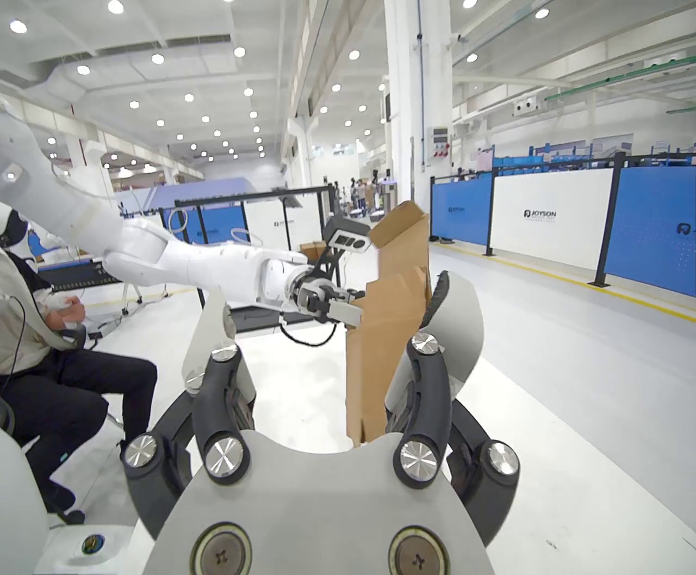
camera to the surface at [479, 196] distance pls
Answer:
roughly 3.065 meters
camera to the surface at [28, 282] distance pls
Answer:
roughly 0.726 meters
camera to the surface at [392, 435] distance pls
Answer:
roughly 0.064 meters
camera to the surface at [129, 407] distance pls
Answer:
roughly 0.935 meters
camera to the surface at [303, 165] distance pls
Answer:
roughly 5.070 meters
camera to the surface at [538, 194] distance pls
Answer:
roughly 2.449 meters
